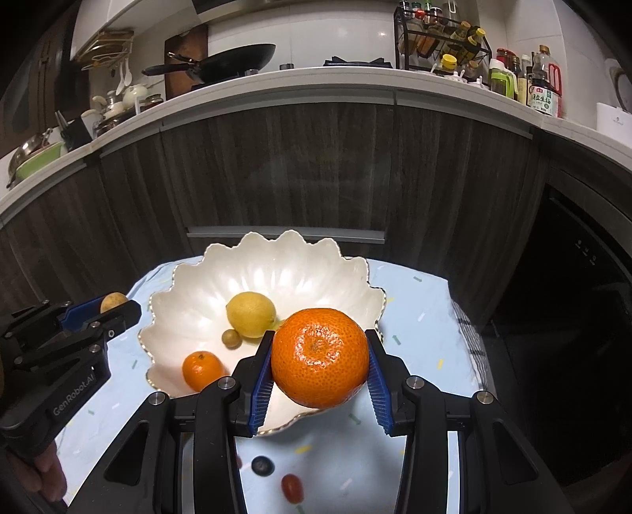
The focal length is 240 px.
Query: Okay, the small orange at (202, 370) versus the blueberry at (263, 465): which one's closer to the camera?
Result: The blueberry.
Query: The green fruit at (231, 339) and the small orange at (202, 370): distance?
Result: About 6.1 cm.
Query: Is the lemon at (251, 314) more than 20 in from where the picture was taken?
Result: No.
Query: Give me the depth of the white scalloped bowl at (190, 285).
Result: About 31.5 cm.
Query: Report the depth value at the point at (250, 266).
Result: About 36.2 cm.
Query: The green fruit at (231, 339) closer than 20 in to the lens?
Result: Yes.
